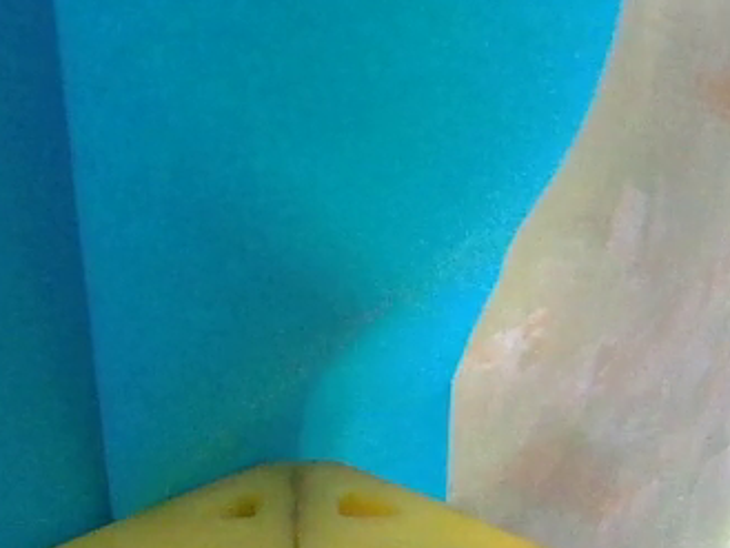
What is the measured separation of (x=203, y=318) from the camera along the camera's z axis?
0.264 ft

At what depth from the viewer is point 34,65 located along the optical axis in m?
0.06

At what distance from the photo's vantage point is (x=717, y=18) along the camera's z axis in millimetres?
160

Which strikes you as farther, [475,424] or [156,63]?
[475,424]

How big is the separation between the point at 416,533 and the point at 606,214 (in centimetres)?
8.2

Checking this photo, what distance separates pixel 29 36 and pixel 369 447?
64 mm

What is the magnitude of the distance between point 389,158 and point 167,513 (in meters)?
0.04

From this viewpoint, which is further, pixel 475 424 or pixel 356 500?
pixel 475 424

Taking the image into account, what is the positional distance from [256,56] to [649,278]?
11.2 cm

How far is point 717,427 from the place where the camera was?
0.23 meters

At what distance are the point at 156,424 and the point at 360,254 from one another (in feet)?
0.09

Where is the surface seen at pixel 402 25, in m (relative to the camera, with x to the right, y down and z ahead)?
(0.004, -0.026, 0.090)

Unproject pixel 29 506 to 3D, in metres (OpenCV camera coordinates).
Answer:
(-0.028, 0.019, 0.072)

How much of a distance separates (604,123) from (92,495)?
0.09 m

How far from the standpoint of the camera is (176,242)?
0.249 feet

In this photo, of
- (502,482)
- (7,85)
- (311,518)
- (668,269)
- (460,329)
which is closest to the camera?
(7,85)

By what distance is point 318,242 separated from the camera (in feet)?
0.29

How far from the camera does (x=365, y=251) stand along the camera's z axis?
9.5 cm

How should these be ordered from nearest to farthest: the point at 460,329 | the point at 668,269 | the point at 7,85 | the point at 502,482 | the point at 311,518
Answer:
the point at 7,85 < the point at 311,518 < the point at 460,329 < the point at 502,482 < the point at 668,269

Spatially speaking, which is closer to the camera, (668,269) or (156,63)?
(156,63)

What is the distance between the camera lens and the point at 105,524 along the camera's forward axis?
0.261ft

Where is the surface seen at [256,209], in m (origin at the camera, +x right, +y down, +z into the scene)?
(-0.010, -0.006, 0.082)

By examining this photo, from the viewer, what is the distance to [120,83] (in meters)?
0.07
